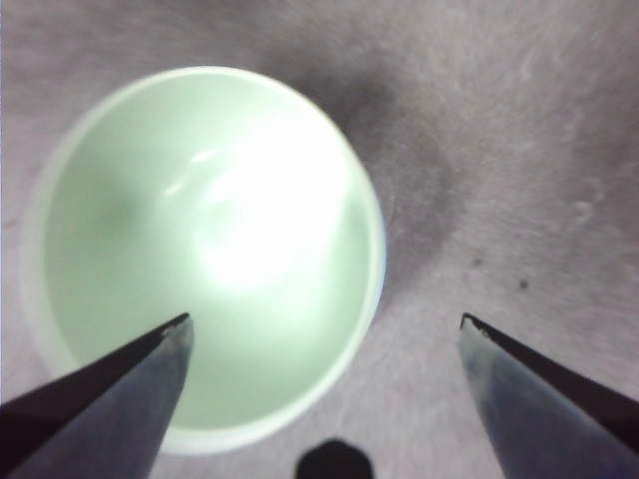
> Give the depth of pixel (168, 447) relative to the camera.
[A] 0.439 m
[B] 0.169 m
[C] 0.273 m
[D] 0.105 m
[B]
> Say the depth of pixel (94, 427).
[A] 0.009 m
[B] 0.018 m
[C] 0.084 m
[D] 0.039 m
[C]
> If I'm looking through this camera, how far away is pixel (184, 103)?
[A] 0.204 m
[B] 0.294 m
[A]
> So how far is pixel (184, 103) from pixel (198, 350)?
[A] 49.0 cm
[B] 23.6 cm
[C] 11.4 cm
[C]
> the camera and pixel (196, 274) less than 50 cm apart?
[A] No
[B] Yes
[B]
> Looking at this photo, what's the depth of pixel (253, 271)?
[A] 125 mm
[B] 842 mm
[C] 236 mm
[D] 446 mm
[C]
